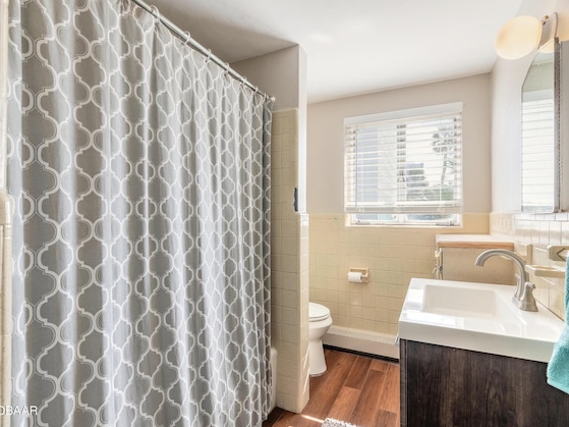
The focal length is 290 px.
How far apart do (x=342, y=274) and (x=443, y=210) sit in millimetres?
965

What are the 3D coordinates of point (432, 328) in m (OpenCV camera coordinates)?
(0.48, 0.37, 0.94)

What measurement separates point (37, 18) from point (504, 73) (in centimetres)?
224

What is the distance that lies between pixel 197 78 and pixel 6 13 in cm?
93

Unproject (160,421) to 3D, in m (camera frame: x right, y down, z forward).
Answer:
(-0.45, 0.75, 1.04)

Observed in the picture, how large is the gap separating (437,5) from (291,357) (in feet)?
6.80

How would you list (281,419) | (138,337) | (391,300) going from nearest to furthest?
(138,337)
(281,419)
(391,300)

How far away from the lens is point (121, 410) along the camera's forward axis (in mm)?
904

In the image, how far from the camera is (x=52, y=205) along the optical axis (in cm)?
74

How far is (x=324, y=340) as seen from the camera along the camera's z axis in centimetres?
257

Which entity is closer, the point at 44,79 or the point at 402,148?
the point at 44,79

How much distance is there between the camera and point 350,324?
2.51 metres

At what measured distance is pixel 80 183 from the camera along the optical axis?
0.81m

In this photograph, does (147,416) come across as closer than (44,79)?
No

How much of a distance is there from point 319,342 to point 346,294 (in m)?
0.53

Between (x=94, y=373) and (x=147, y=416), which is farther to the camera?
(x=147, y=416)

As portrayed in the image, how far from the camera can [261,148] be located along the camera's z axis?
1695 mm

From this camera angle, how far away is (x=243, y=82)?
5.09 ft

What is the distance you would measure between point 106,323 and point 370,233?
2056mm

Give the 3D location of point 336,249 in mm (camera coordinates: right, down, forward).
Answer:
(465, 321, 2592)

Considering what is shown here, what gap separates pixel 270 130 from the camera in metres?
1.77

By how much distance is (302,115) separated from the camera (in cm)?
183

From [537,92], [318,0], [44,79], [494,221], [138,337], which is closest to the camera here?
[44,79]
